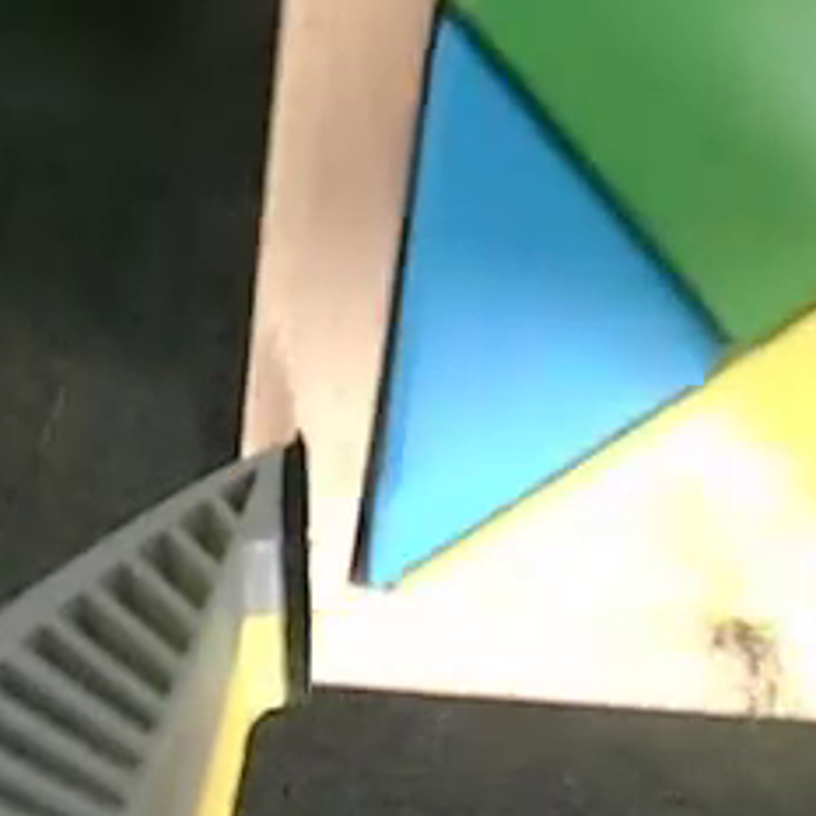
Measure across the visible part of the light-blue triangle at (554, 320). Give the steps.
Real size ≈ 2.4 cm
Edge pixels: (397, 297), (723, 346)
Apparent size = √((723 − 397)² + (346 − 297)²) = 330 px
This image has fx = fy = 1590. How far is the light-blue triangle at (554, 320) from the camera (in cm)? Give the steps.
Distance from the camera = focal length × real size ÷ apparent size = 1590 × 2.4 ÷ 330 = 11.6 cm
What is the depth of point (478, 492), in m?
0.12
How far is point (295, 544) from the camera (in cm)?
11.8
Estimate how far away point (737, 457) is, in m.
0.12
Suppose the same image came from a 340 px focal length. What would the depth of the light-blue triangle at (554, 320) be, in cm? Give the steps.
Distance from the camera = focal length × real size ÷ apparent size = 340 × 2.4 ÷ 330 = 2.5 cm
